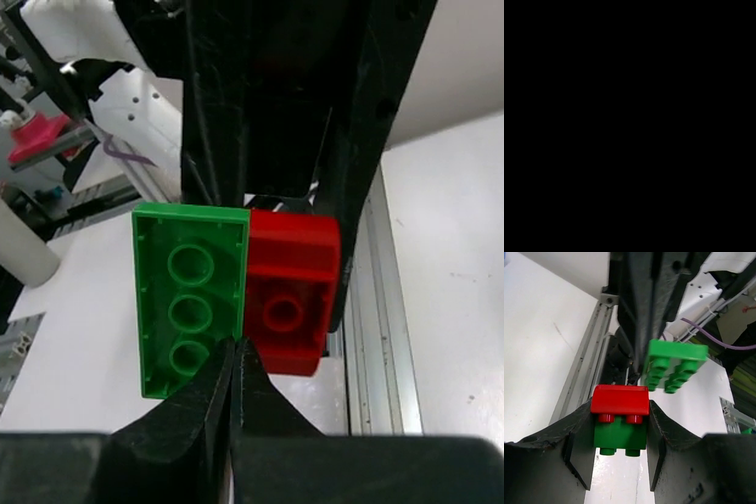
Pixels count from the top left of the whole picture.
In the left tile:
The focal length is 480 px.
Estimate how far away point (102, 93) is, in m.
0.477
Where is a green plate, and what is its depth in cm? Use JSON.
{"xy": [186, 314], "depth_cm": 14.7}
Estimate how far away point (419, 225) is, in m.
0.573
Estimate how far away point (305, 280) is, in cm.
15.1
